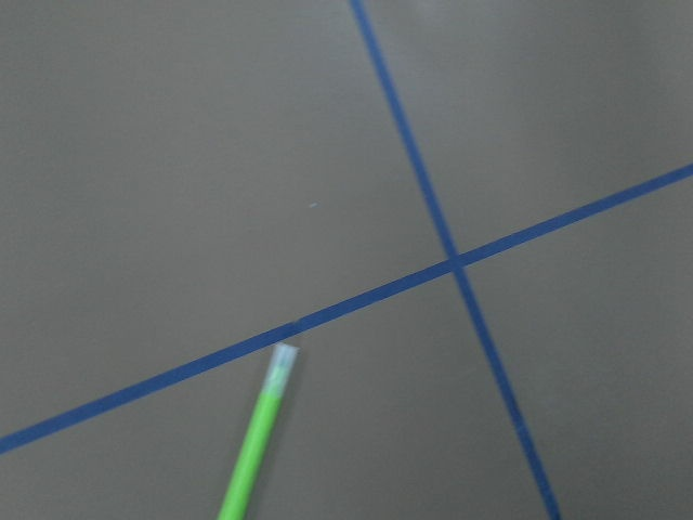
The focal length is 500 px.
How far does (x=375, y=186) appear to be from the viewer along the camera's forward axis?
400 mm

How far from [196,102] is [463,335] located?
275 millimetres

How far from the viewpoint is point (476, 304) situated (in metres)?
0.40

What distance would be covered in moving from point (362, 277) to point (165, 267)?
0.480ft

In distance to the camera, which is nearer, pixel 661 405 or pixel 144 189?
pixel 144 189

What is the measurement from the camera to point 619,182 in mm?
436

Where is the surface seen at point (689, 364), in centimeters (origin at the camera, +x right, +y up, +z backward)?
(28.9, -8.6, -42.2)

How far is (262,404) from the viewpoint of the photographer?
358 millimetres

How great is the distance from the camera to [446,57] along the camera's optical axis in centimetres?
42.6

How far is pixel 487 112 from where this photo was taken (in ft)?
1.39

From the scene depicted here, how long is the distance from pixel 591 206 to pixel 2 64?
1.566 feet

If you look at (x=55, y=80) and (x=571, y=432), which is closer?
(x=55, y=80)

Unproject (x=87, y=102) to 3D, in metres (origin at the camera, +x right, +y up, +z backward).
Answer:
(-0.194, 0.119, -0.374)

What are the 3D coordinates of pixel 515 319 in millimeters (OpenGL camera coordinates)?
(136, -46, -404)

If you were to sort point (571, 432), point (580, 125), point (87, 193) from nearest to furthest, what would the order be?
point (87, 193) < point (571, 432) < point (580, 125)

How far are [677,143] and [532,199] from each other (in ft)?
0.51

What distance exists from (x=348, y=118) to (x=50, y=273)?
0.25 metres

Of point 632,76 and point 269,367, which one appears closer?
point 269,367

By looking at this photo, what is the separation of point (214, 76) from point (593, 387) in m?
0.39

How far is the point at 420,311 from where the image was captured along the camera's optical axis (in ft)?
1.29

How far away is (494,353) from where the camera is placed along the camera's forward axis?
39.7 centimetres

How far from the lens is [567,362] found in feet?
1.33

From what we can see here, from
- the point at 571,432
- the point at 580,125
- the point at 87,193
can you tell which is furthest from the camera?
the point at 580,125
